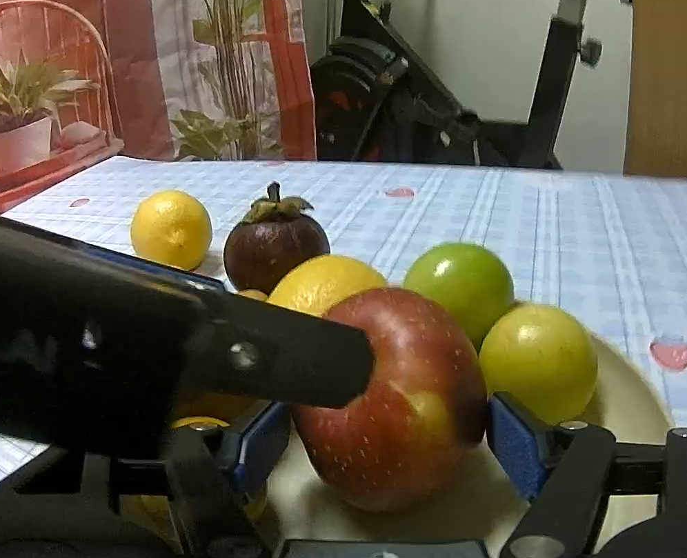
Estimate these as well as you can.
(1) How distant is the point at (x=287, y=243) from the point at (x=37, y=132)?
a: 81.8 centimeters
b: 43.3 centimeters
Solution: a
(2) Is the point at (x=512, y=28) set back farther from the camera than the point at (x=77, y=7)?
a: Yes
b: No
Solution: a
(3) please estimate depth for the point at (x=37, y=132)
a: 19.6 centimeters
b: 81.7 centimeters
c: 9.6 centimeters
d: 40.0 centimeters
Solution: b
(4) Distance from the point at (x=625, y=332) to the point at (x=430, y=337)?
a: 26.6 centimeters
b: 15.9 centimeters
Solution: b
